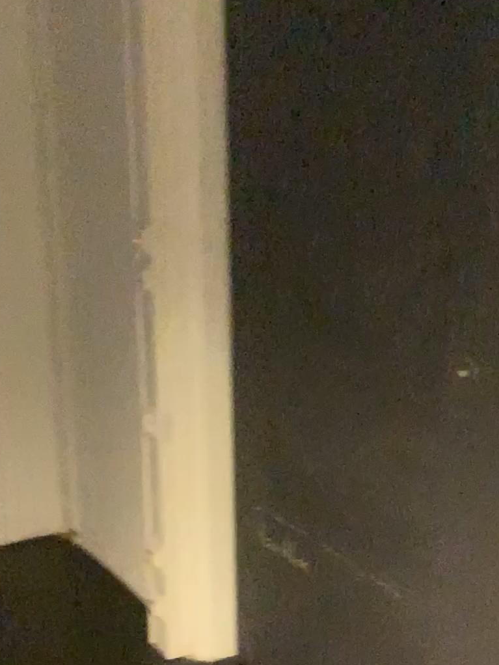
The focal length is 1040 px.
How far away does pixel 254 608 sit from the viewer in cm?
280

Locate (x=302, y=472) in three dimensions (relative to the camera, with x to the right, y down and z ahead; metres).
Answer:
(0.13, 0.33, 2.47)

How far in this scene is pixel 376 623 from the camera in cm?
226

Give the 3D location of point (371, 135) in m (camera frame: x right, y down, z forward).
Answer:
(0.24, -0.38, 2.09)

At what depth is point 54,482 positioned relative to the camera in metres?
3.76

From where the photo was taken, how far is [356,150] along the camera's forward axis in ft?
7.01

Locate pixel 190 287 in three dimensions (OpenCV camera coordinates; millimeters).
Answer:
(-150, -115, 2676)

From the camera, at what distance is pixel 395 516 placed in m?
2.14

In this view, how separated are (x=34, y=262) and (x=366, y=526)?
177 cm

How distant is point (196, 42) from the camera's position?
256 centimetres

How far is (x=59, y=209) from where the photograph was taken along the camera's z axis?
3.44 metres

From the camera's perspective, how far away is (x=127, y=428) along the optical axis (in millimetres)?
3150

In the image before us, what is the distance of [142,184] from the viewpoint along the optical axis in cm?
271

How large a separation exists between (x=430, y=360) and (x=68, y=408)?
1.88 meters
